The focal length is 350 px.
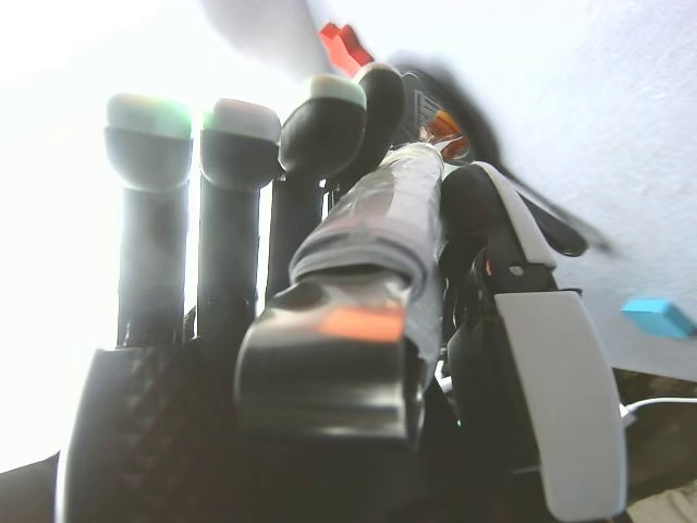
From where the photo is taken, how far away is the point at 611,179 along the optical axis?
0.251 meters

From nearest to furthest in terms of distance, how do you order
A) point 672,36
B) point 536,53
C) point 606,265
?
point 672,36, point 536,53, point 606,265

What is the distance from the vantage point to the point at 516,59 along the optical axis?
0.755 ft

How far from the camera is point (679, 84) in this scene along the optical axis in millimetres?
165

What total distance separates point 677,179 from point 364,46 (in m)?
0.298

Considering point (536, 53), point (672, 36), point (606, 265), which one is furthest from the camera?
point (606, 265)

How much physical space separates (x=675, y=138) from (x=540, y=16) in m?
0.105

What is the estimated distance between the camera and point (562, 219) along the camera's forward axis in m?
0.336

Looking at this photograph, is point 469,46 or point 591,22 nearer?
point 591,22

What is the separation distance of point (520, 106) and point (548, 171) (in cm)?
6.7

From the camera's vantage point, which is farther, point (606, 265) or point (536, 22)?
point (606, 265)

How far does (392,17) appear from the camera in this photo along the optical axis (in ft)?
0.947

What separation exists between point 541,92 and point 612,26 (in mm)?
68

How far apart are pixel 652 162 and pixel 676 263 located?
103mm

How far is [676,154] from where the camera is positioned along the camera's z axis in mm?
194

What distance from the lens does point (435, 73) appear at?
0.303 meters

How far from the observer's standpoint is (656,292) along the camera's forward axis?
31.2 cm

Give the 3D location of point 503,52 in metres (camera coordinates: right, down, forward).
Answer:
(0.107, -0.159, 0.234)

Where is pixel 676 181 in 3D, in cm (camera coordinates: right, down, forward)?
(20.7, -6.3, 20.8)

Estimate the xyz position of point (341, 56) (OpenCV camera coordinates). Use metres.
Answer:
(-0.010, -0.246, 0.373)

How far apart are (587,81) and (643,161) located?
0.066 metres

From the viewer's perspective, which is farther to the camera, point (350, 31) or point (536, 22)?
point (350, 31)

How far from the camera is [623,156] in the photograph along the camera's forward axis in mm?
226
